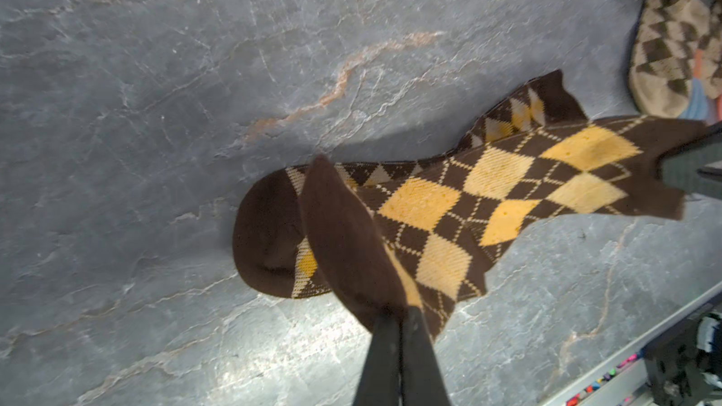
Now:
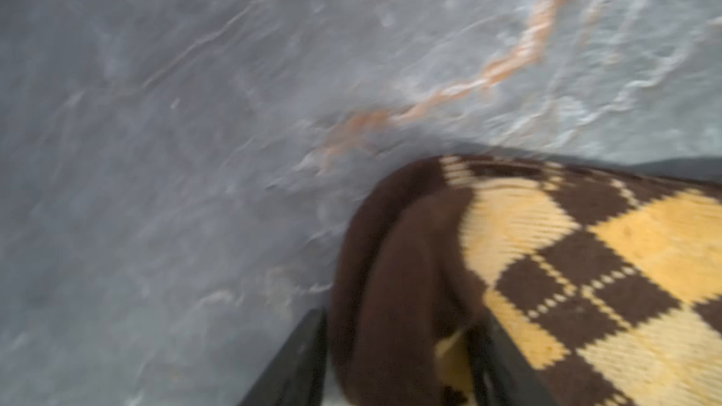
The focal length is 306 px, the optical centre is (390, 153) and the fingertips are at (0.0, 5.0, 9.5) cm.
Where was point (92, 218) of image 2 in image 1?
[109, 178]
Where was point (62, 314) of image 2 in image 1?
[81, 238]
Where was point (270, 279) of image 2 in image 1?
[216, 204]
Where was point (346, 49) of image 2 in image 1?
[255, 91]
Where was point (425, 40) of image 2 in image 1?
[292, 87]
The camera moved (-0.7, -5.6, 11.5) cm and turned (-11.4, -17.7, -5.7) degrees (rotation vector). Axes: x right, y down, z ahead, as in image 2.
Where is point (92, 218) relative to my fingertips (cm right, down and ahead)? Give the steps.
In image 1: (109, 178)
Lens distortion: small
Corrected for the turn = (109, 178) rotated by (11.4, 17.7, 5.7) degrees = (248, 99)
Shift in x = 248 - 92 = 156 px
Pixels from centre = 248 - 390 = -142 px
Depth = (focal length * move right - pixels from centre * move ahead) / shift = (306 * (-0.7) - (-142) * 11.5) / 156 = (-214.2 - (-1633)) / 156 = 1418.8 / 156 = 9.1 cm
Right of the camera = (x - centre x) * depth / focal length = (92 - 390) * 9.1 / 306 = -8.9 cm
Down from the camera = (y - centre y) * depth / focal length = (218 - 153) * 9.1 / 306 = 1.9 cm
Offset = (right, down, depth) - fingertips = (-8.9, 1.9, 9.1) - (0.0, 5.0, 9.5) = (-8.9, -3.1, -0.4) cm
Between the fingers? no
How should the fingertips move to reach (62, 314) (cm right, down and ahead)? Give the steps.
In image 1: (81, 238)
Lens distortion: small
Corrected for the turn = (81, 238) rotated by (11.4, 17.7, 5.7) degrees = (232, 144)
Shift in x = 232 - 62 = 170 px
Pixels from centre = 232 - 390 = -158 px
Depth = (focal length * move right - pixels from centre * move ahead) / shift = (306 * (-0.7) - (-158) * 11.5) / 170 = (-214.2 - (-1817)) / 170 = 1602.8 / 170 = 9.4 cm
Right of the camera ≈ -10.1 cm
Down from the camera ≈ 4.7 cm
Offset = (right, down, depth) - fingertips = (-10.1, 4.7, 9.4) - (0.0, 5.0, 9.5) = (-10.1, -0.3, -0.1) cm
Between the fingers? no
